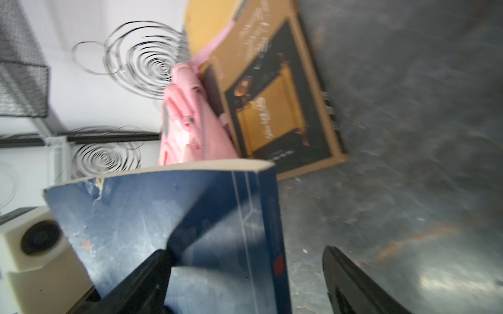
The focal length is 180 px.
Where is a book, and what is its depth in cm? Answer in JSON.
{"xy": [276, 109], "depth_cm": 20.1}
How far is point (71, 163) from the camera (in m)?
0.761
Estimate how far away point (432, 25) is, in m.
0.107
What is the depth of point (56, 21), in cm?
43.7
